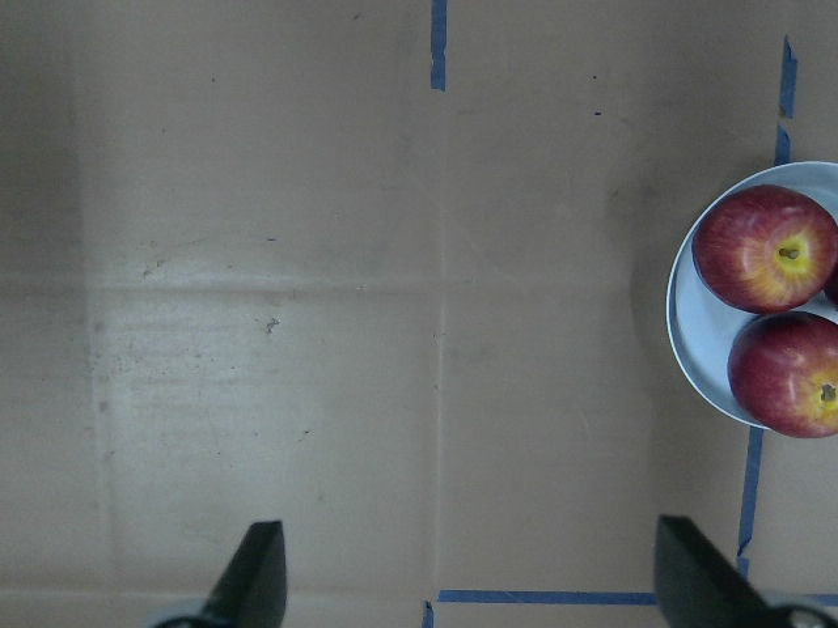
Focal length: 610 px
Question: Suppose the apple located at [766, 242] gets nudged to the left in the picture; would it end up more centred?
Answer: yes

Question: Suppose the picture were reflected as in a mirror. Where would the apple sit relative to the gripper, left or right?
Answer: left

